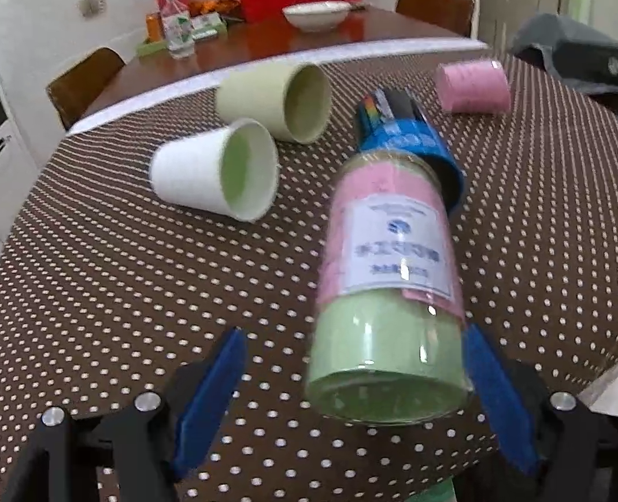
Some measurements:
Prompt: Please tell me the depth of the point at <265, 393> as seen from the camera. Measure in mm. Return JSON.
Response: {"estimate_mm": 174}

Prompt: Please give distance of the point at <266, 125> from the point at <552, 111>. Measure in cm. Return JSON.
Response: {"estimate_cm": 36.0}

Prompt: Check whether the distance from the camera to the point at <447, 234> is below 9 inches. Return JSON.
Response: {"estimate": true}

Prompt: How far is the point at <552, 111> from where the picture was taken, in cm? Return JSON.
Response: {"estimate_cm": 35.3}

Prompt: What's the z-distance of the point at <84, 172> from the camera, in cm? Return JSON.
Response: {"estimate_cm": 37.9}

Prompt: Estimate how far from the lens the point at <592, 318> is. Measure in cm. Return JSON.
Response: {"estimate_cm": 16.6}

